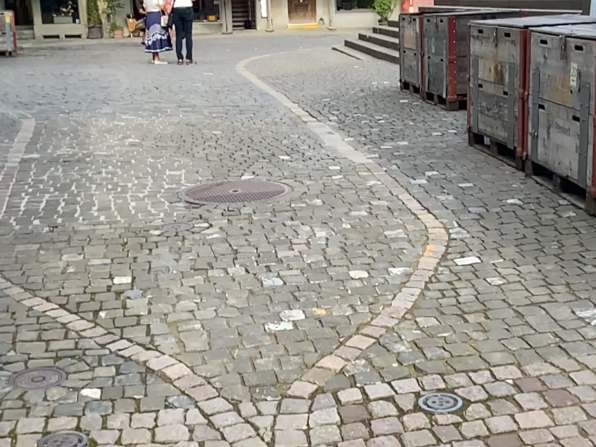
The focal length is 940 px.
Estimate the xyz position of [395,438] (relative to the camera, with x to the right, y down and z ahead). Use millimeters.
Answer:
(293, 650, 2814)

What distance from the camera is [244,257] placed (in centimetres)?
458

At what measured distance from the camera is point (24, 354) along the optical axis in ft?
11.5

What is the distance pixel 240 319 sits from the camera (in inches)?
151

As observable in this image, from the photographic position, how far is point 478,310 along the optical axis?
3.78 m

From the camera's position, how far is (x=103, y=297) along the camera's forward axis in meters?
4.09

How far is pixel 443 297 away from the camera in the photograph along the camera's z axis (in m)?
3.97

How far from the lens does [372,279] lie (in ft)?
13.9

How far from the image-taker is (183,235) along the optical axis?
4.94 meters

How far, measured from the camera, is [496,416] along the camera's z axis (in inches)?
114
